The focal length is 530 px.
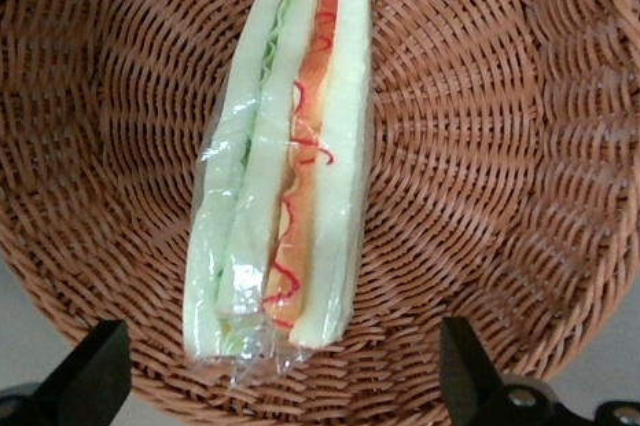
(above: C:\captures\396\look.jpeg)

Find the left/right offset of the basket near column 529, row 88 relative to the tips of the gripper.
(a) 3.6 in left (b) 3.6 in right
(b)
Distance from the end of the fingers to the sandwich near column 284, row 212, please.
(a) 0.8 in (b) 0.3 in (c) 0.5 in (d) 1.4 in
(d)
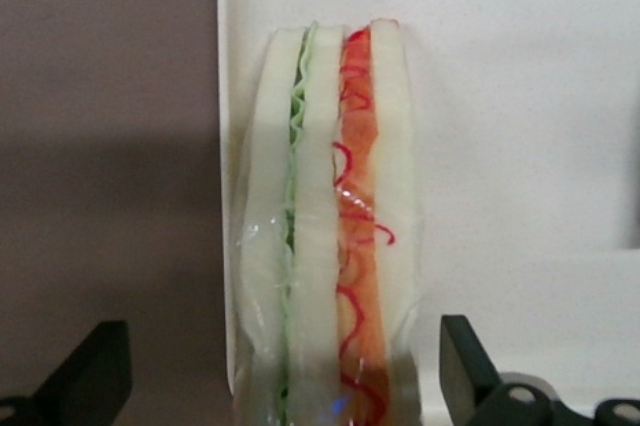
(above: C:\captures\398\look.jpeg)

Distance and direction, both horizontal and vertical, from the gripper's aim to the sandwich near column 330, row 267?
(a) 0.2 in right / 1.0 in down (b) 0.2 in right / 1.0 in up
(b)
